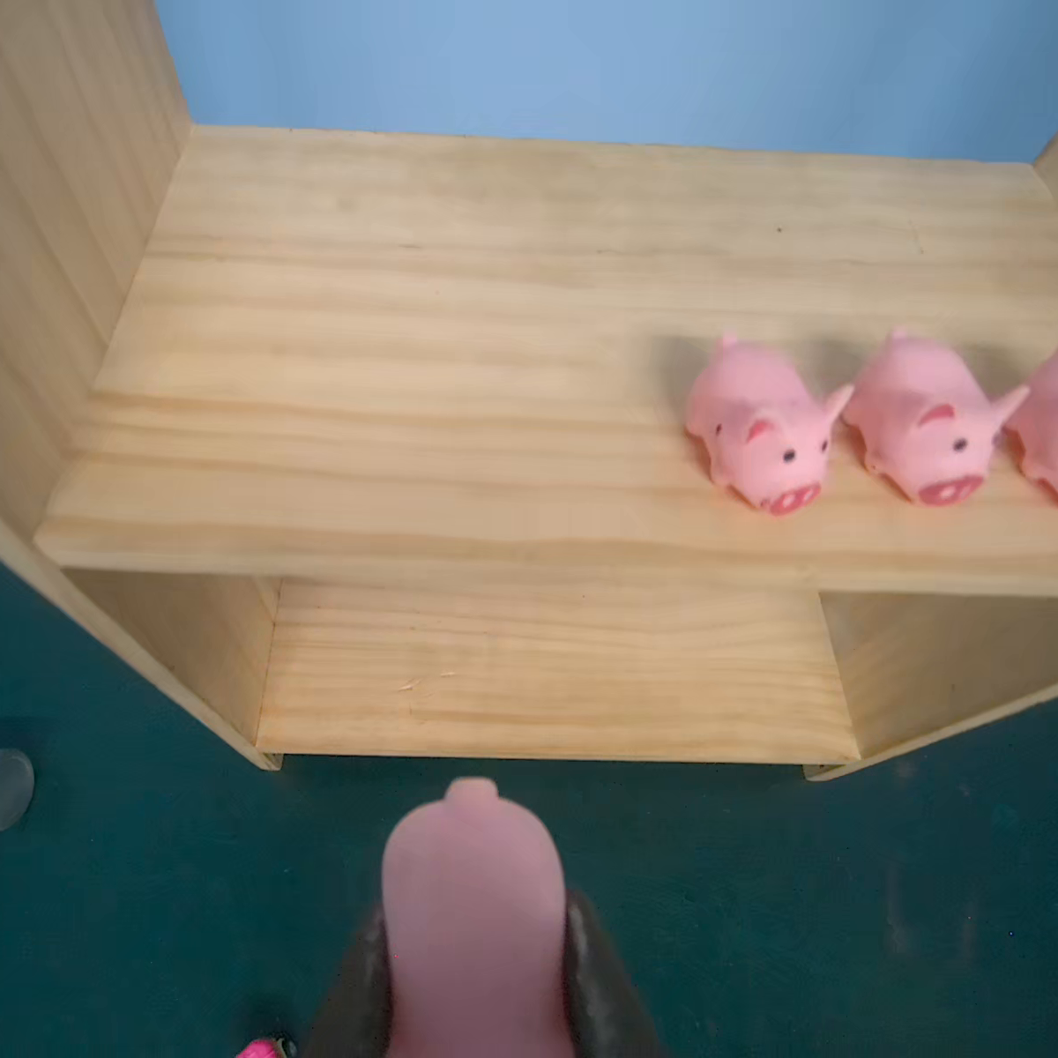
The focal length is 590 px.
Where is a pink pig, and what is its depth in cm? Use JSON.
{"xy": [756, 416], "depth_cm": 16.1}
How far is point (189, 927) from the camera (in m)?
0.368
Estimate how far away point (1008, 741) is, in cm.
44.4
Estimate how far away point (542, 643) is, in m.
0.389
